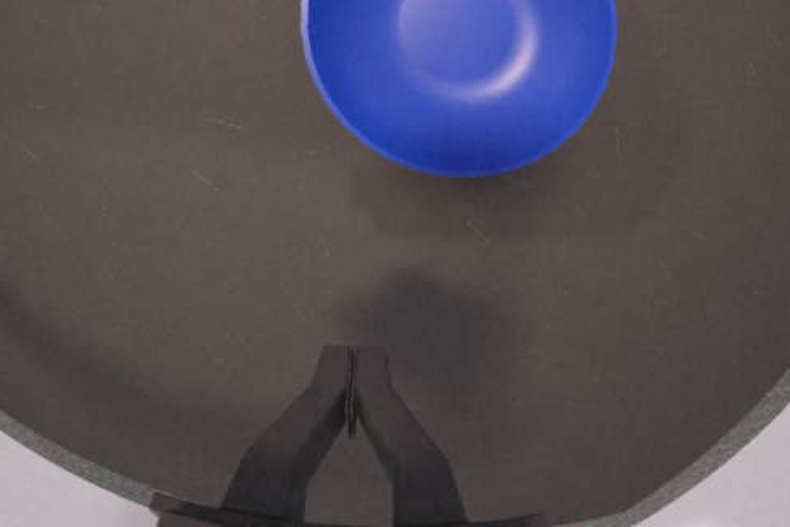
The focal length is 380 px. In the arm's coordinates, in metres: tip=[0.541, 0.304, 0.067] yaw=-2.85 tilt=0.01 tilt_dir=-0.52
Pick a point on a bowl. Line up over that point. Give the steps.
Bowl: pixel (459, 49)
Where the gripper would land: (371, 203)
Offset right in the picture ≈ 0.047 m
Offset up in the picture ≈ 0.097 m
Picture right, in the arm's axes = (cos(yaw), sin(yaw)) = (cos(-2.85), sin(-2.85)) = (-0.958, -0.287)
Picture up, in the arm's axes = (-sin(yaw), cos(yaw)) = (0.287, -0.958)
Move = offset right * picture right + offset up * picture up = 0.047 * (-0.958, -0.287) + 0.097 * (0.287, -0.958) = (-0.017, -0.106) m
New position = tip + move = (0.541, 0.304) + (-0.017, -0.106) = (0.524, 0.198) m
Length of the move = sqrt((-0.017)^2 + (-0.106)^2) = 0.107 m
Lined up before moving (within 0.02 m)? 0.107 >= 0.02, so no
